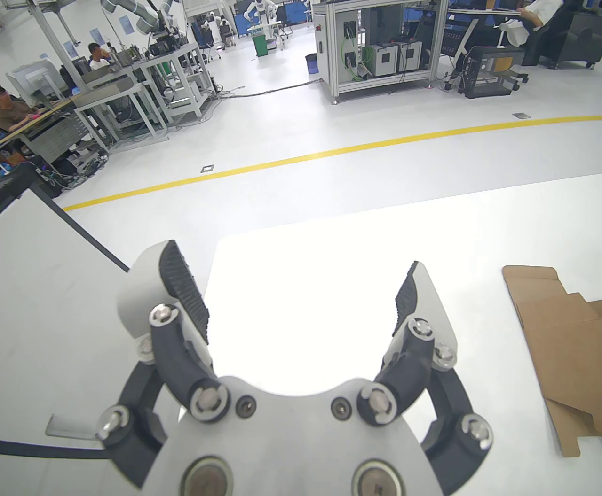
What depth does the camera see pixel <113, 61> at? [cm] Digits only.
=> 272.3
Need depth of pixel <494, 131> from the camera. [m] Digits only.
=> 1.710
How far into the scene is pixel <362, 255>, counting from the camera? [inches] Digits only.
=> 15.3
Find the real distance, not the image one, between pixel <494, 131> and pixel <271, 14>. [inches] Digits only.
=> 270.9
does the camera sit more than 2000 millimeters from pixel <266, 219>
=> Nope.
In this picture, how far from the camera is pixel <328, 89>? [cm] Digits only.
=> 297.8
